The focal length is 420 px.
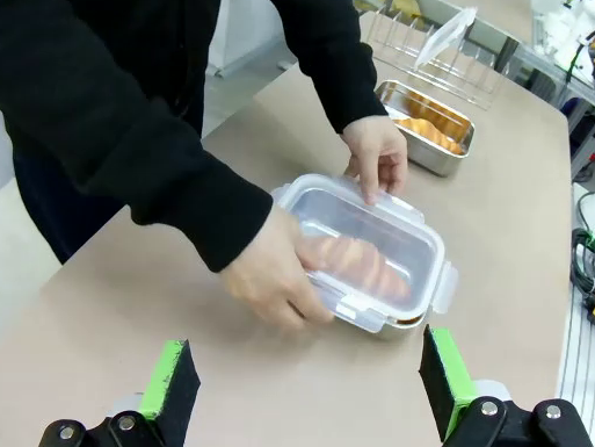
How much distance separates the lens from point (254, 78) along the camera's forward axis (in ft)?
7.577

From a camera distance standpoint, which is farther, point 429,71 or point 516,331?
point 429,71

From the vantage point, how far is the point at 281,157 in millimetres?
599

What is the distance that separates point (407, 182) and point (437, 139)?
9.8 centimetres

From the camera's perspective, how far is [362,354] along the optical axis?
1.438 ft

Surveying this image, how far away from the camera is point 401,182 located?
0.497 m

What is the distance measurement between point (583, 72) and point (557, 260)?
1523mm

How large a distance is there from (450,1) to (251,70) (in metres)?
1.236

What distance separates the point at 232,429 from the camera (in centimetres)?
36.4

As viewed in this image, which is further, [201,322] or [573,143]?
[573,143]

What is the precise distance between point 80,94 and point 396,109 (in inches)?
21.81

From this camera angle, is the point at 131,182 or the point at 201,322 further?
the point at 201,322

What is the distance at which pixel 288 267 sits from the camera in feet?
1.189

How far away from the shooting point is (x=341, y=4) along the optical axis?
46.6cm

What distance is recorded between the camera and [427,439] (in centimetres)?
38.9

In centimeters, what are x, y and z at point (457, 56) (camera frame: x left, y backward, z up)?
(-39.3, -93.0, 41.0)

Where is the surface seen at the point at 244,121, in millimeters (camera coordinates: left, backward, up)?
(82, -631, 157)

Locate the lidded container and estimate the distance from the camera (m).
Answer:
(392,240), 0.484 m
